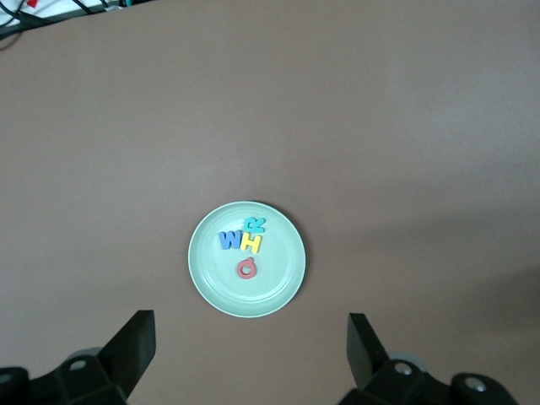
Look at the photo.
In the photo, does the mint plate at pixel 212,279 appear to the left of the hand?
yes

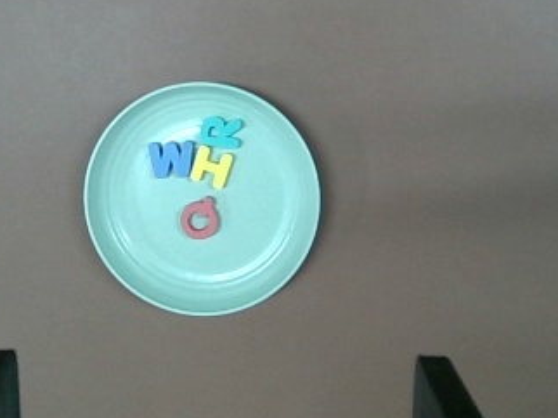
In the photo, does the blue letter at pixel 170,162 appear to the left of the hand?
yes

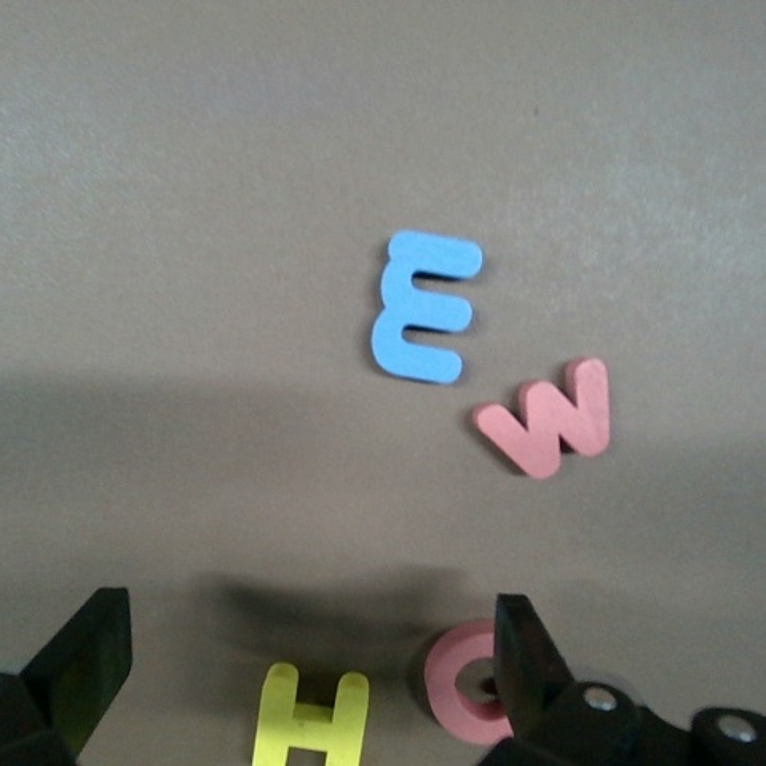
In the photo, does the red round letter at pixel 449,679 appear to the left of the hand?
no

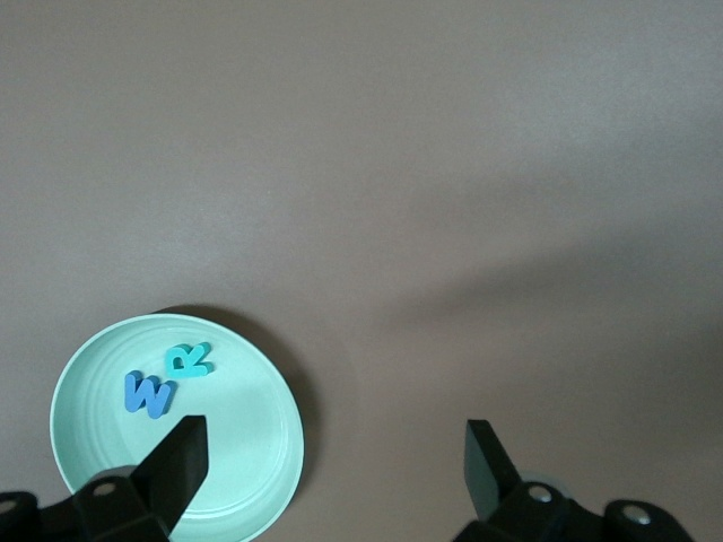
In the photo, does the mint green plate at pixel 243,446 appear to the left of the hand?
yes

